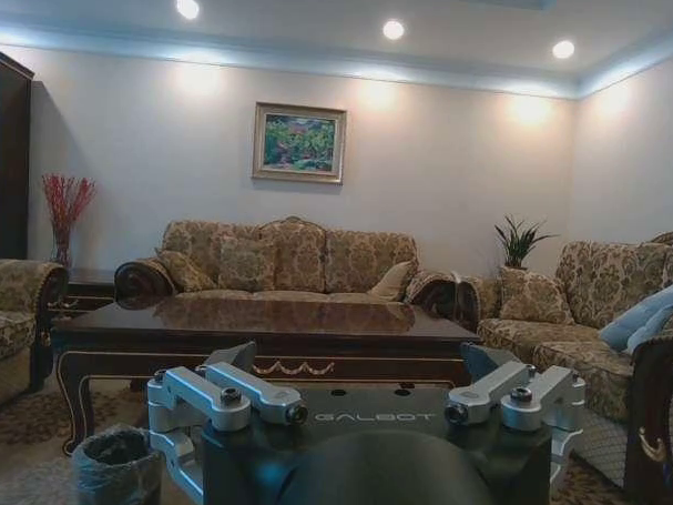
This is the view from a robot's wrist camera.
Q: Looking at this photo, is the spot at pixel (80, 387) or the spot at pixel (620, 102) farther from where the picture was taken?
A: The spot at pixel (620, 102).
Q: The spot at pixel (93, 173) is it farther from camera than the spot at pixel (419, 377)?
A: Yep.
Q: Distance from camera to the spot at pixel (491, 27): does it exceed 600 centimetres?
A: Nope.
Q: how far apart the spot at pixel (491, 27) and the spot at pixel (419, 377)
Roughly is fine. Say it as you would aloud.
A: Two hundred eighty-four centimetres.
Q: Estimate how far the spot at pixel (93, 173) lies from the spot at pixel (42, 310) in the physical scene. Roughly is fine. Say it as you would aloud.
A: One hundred seventy-six centimetres.
